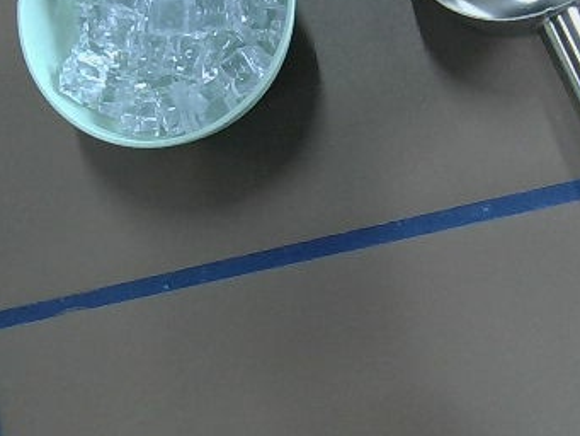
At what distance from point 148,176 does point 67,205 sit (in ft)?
0.161

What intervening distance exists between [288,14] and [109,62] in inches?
3.71

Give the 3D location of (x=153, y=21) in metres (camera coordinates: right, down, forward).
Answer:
(-0.066, -0.096, 0.385)

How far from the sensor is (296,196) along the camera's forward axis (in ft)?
1.328

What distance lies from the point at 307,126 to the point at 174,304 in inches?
4.57

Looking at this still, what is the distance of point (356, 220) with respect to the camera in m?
0.398

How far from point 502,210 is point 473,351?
0.071m

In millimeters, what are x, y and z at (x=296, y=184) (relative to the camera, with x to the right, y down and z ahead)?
(4, -17, 405)

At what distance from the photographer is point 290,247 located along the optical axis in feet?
1.326

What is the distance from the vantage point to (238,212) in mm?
411

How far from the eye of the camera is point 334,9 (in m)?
0.406

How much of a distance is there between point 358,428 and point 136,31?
0.224 m

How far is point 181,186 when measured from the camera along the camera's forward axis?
0.418 metres

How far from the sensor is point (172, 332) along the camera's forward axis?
1.359 feet

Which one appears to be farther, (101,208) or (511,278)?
(101,208)

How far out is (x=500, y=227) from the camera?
15.11 inches

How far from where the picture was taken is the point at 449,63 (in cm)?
39.3

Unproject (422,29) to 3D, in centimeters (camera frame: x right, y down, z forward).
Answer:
(6.7, -9.5, 39.6)

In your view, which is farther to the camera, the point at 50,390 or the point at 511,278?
the point at 50,390

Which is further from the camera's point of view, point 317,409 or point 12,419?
point 12,419

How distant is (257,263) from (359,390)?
83 millimetres
